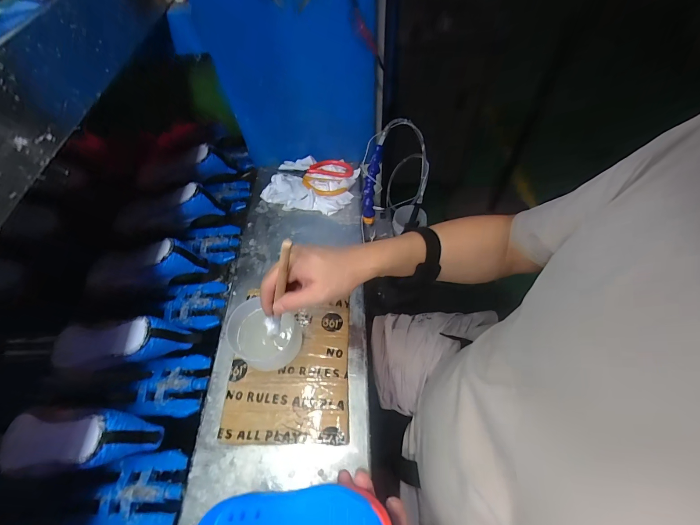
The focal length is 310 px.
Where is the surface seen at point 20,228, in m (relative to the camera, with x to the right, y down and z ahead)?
(-0.664, -0.070, 0.628)

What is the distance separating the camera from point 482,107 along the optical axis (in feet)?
3.975

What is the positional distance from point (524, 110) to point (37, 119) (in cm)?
145.1

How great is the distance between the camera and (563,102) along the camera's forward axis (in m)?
1.265

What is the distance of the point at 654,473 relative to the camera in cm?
19.5

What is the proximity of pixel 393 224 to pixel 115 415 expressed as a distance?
579 mm

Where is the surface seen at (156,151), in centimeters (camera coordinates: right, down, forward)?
(-50.7, -29.0, 81.4)

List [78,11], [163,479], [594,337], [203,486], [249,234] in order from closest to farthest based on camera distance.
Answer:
[594,337] → [78,11] → [203,486] → [163,479] → [249,234]

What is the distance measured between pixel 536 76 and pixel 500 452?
1284 millimetres

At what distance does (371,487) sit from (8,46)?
51.4cm

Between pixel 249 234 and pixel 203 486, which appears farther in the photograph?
pixel 249 234

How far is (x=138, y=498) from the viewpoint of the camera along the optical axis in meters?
0.427

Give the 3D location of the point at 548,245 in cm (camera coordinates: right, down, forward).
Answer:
(20.2, -1.8, 31.7)

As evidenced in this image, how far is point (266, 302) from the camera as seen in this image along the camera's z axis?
0.372 metres

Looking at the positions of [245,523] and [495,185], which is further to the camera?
[495,185]

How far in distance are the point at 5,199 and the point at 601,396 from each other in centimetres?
48.7

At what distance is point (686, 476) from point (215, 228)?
0.746 metres

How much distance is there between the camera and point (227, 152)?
2.770ft

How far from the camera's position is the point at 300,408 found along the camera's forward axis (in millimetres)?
436

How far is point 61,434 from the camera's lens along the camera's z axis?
16.26 inches

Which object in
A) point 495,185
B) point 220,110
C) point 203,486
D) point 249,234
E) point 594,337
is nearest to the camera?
point 594,337

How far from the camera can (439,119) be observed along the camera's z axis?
1234 millimetres

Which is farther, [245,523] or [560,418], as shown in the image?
[245,523]
